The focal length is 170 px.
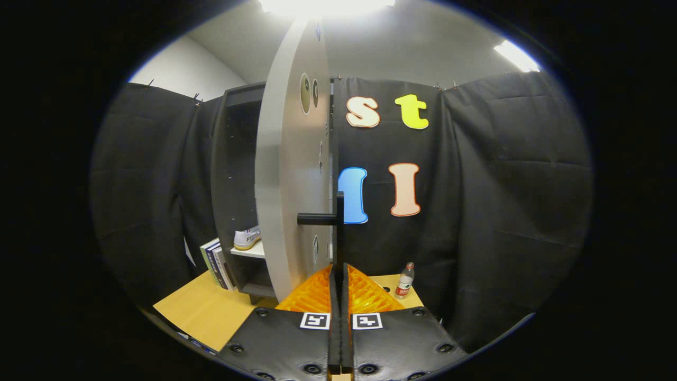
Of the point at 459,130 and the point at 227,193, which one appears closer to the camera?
the point at 227,193

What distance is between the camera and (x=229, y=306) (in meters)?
0.176

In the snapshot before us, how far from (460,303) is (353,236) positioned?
297mm

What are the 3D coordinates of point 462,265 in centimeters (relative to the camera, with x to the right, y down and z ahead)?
(23.5, 15.4, 25.6)

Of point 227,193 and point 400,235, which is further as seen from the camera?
point 400,235

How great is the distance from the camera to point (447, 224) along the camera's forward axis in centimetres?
27.5

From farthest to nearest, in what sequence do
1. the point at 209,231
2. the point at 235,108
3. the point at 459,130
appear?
1. the point at 209,231
2. the point at 459,130
3. the point at 235,108

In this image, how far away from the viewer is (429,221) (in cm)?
28.3

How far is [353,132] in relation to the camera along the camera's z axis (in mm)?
285

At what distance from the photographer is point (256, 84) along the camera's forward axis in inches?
5.21

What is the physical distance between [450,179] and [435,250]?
15.5 cm

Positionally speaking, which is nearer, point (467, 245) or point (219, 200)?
point (219, 200)

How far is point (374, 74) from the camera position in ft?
1.457

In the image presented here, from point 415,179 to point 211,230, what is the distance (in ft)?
1.507

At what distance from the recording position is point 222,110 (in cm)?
13.6

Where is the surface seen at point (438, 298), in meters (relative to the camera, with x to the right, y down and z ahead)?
(0.222, 0.269, 0.292)

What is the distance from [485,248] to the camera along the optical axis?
0.712ft

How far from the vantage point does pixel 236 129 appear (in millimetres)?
175

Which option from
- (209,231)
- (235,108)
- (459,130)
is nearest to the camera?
(235,108)

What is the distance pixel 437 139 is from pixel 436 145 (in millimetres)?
15

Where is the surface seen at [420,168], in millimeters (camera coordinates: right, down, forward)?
(136, -59, 279)

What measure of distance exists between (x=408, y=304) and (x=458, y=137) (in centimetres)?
34.1

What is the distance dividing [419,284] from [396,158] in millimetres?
297
